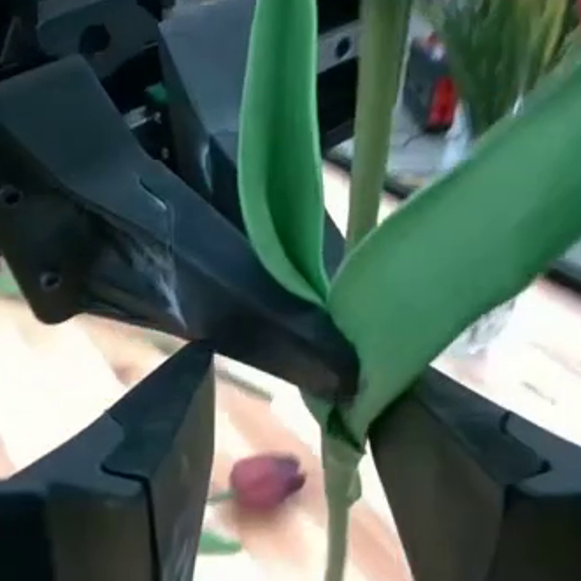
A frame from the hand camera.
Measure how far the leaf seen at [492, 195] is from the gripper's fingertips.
0.051 metres in a straight line.
